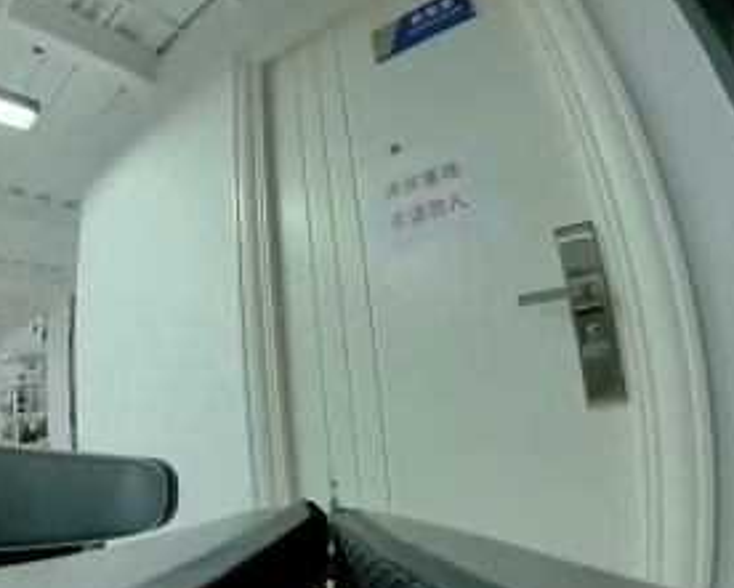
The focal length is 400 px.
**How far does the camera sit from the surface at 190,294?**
4.2 ft.

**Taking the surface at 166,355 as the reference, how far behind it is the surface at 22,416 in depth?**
6.1 ft.

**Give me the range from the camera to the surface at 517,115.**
2.6 ft.

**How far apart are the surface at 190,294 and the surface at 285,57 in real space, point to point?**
2.9 ft.

